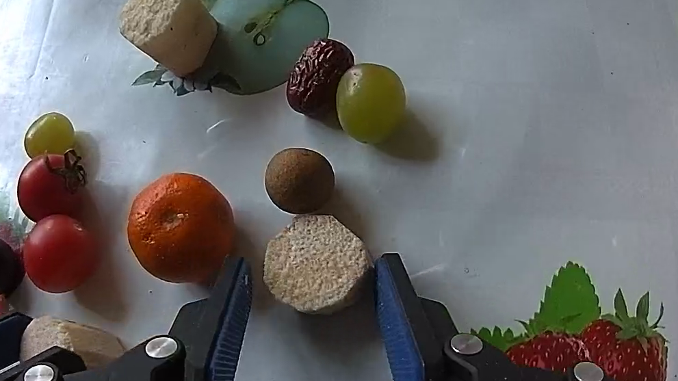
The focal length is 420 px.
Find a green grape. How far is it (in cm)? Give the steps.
Position in the image: (369, 91)
Opposite edges: (371, 63), (371, 143)
Apparent size = 143 - 63 = 80 px
Actual size: about 2.6 cm
Depth = focal length * actual size / apparent size = 420 * 2.6 / 80 = 13.7 cm
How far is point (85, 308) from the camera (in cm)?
14.4
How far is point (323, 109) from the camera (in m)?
0.15
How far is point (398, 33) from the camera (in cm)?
15.9
